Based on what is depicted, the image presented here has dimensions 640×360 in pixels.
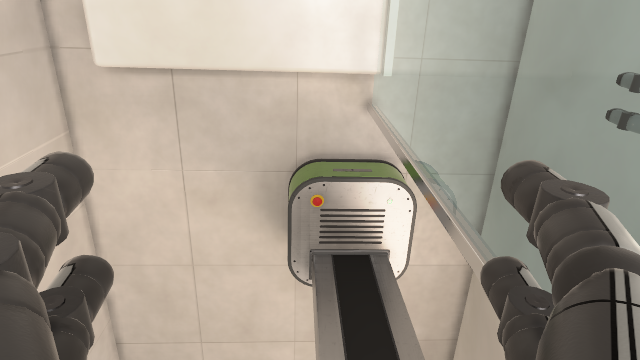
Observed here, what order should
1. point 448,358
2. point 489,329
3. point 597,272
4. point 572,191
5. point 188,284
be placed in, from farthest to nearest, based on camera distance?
point 448,358 → point 188,284 → point 489,329 → point 572,191 → point 597,272

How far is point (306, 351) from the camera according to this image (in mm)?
1997

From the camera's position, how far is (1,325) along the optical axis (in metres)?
0.055

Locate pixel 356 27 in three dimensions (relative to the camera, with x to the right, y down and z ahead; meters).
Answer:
(0.120, -0.502, 1.321)

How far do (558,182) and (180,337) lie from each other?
2095 mm

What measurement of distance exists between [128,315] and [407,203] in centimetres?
138.4

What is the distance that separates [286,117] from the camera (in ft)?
4.991

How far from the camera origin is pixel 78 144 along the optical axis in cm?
152.3

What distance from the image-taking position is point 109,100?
57.63 inches

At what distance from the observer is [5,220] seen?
0.266 ft

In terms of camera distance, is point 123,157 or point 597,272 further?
point 123,157

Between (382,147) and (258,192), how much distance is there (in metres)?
0.532

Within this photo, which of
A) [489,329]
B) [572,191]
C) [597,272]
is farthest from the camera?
[489,329]

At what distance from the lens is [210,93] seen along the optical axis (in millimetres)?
1472

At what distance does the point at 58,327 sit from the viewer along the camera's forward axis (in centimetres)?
10.5

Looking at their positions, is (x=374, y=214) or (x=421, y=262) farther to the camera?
(x=421, y=262)

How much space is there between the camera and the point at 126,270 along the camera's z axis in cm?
175.7

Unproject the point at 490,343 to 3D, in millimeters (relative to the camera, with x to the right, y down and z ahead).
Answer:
(697, 668, 1640)

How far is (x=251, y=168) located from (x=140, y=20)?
25.03 inches

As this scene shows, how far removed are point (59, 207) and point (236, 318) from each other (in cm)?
193.2

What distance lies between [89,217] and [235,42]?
37.74 inches

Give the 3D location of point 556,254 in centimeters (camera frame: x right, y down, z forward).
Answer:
(5.1, 1.6, 8.6)

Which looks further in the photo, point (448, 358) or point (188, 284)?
point (448, 358)
